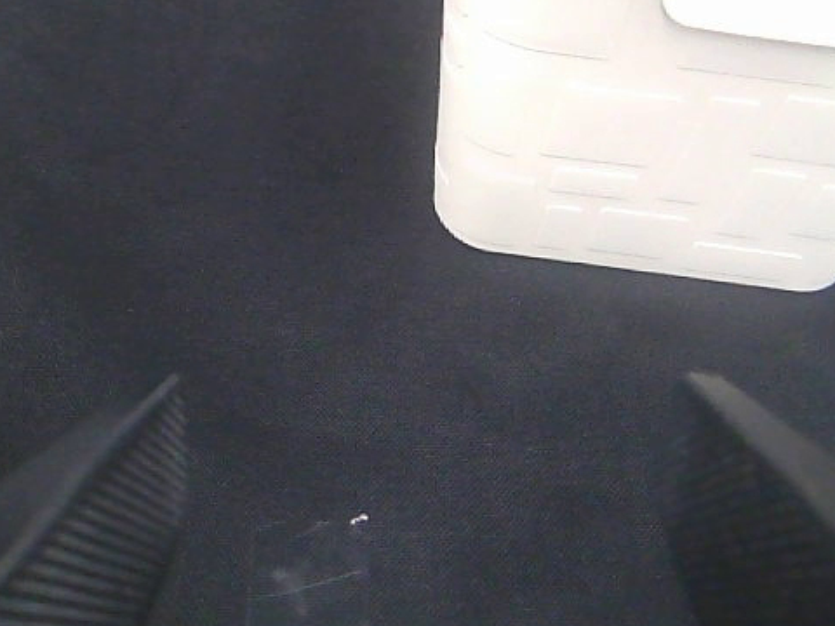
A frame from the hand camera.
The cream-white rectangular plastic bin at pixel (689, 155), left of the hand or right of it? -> Right, no doubt.
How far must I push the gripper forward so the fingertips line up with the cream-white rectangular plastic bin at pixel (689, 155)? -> Roughly 24.2 cm.
